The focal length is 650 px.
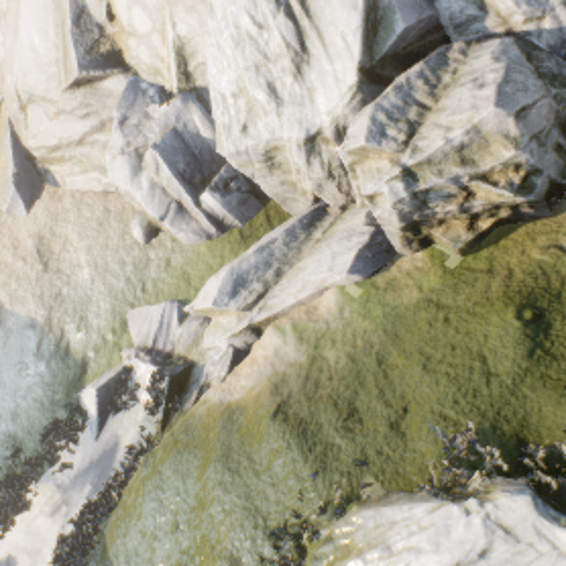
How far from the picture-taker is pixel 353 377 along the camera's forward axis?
11.5m

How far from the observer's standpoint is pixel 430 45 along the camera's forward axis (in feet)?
42.3

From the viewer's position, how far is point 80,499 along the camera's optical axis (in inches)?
592

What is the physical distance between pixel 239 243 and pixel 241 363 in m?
3.26

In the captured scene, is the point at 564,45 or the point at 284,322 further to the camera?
the point at 284,322

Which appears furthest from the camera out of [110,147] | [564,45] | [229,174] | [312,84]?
[110,147]

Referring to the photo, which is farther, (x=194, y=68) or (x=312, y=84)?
(x=194, y=68)

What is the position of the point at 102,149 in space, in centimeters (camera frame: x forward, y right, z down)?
(1889, -550, -408)

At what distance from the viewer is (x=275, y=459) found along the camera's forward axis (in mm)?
11309

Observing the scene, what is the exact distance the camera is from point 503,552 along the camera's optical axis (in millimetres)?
8298

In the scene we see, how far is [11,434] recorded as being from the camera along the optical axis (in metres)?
17.2

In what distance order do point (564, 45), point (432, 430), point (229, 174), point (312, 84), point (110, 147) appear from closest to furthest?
point (432, 430), point (564, 45), point (312, 84), point (229, 174), point (110, 147)

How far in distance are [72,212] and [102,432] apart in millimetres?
7397

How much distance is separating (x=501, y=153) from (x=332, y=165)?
378 cm

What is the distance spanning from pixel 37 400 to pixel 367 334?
990 cm

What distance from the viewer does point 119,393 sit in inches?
620

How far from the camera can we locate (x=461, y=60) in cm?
1139

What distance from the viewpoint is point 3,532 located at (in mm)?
15738

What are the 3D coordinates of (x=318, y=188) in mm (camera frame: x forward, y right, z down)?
(14004, 707, -2097)

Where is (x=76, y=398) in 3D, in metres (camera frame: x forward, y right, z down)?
(16.62, -5.32, 2.84)

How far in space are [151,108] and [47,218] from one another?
582 centimetres

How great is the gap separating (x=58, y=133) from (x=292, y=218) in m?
9.37

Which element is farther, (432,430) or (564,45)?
(564,45)
